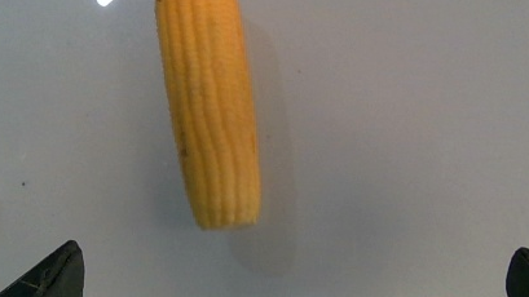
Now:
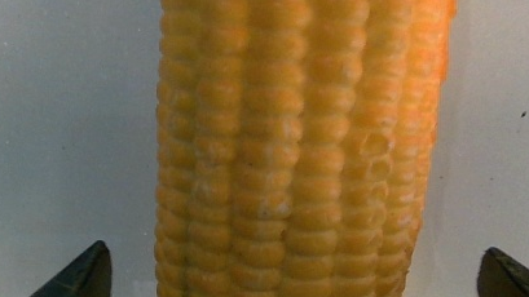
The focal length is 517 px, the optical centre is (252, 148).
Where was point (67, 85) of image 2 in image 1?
[134, 107]
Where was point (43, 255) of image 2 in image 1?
[133, 174]
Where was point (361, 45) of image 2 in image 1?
[207, 40]
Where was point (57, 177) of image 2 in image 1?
[135, 142]
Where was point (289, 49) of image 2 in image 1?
[190, 45]
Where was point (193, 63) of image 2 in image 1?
[168, 57]
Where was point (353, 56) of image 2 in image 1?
[206, 42]
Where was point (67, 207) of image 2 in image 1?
[140, 152]
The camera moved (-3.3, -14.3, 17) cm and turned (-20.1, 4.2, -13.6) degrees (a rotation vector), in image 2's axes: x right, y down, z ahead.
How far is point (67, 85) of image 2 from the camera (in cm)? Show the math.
Match in image 1: (134, 107)
Lens distortion: small
Without the rotation = (134, 107) rotated by (20.1, -4.2, 13.6) degrees = (116, -127)
Shift in y = -127 - 85 = -212 px
Pixels from centre = -127 - 148 = -275 px
Depth = (focal length × move down - pixels from centre × move ahead) / shift = (517 × (-14.3) - (-275) × 17) / (-212) = (-7393.1 - (-4675)) / (-212) = -2718.1 / (-212) = 12.8 cm
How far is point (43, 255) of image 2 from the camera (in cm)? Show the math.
Match in image 1: (133, 174)
Lens distortion: small
Without the rotation = (133, 174) rotated by (20.1, -4.2, 13.6) degrees = (104, -49)
Shift in y = -49 - 255 = -304 px
Pixels from centre = -49 - 148 = -197 px
Depth = (focal length × move down - pixels from centre × move ahead) / shift = (517 × (-14.3) - (-197) × 17) / (-304) = (-7393.1 - (-3349)) / (-304) = -4044.1 / (-304) = 13.3 cm
